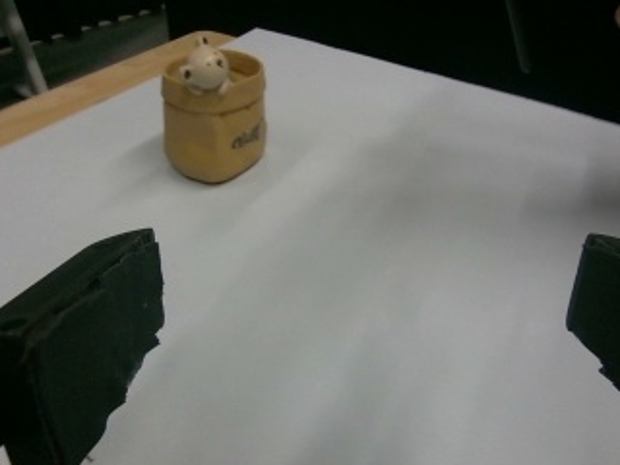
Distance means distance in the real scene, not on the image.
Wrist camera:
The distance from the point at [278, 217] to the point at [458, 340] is 15.0 cm.
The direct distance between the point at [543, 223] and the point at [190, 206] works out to 27.5 cm.
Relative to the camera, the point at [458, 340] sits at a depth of 24.4 cm.
